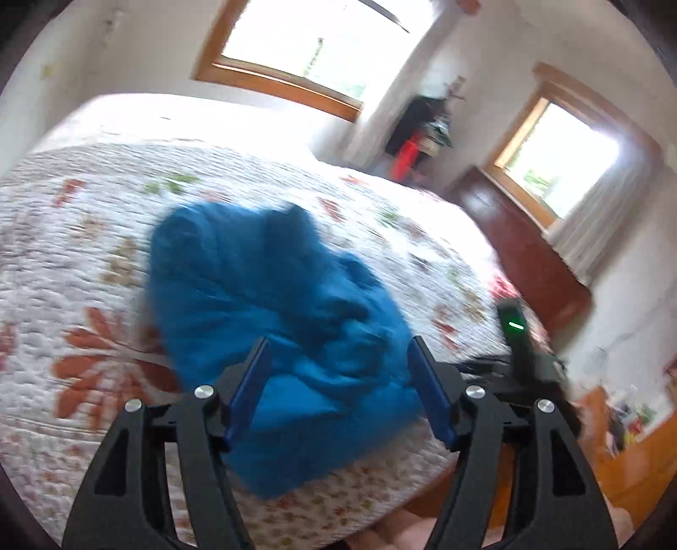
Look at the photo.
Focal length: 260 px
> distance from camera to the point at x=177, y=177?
Around 16.8 in
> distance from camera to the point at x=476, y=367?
Around 11.3 in
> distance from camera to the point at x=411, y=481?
Around 9.3 in
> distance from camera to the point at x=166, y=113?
Around 24.8 in
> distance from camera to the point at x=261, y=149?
Around 27.2 in
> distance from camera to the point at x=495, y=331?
Around 25.1 in
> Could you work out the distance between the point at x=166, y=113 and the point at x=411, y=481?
Around 45.9 in
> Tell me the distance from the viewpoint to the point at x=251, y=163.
Around 23.2 in
